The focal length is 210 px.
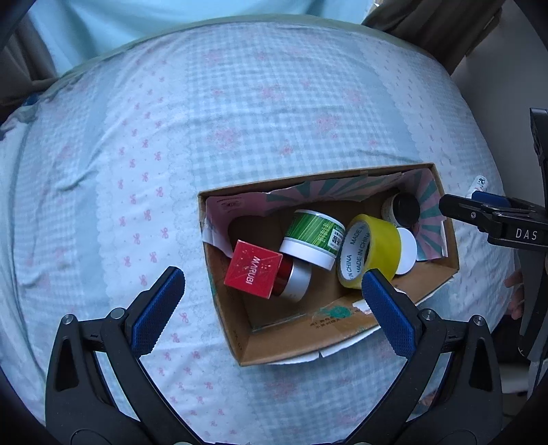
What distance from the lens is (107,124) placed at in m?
0.275

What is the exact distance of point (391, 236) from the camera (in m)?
0.210

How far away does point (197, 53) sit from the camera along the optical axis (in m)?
0.327

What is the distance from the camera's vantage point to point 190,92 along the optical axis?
306 mm

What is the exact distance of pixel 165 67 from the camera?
12.28 inches

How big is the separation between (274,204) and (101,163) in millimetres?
299

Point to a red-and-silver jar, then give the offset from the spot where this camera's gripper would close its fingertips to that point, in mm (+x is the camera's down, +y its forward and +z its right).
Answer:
[294,278], offset (39, 88, 22)

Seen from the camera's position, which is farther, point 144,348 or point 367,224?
point 367,224

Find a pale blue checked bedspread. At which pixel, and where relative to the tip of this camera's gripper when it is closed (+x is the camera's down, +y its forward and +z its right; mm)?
(205,119), offset (-175, 167, -108)

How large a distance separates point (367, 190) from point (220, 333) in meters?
0.272

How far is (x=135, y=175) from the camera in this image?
0.266 metres

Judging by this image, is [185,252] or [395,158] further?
[395,158]

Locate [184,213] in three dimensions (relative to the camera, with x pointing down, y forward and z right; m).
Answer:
(0.005, 0.266, -0.121)

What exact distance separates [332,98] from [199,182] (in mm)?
273

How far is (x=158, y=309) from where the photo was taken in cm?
7.9

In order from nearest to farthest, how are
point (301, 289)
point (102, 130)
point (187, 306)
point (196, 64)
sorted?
point (301, 289) → point (187, 306) → point (102, 130) → point (196, 64)

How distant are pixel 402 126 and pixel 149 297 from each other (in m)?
0.469

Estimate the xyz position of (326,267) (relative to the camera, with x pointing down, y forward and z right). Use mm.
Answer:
(63, 220, 57)

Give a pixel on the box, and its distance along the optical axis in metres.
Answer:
[239, 346], 0.166 metres

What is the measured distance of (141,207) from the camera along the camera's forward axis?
0.259 m
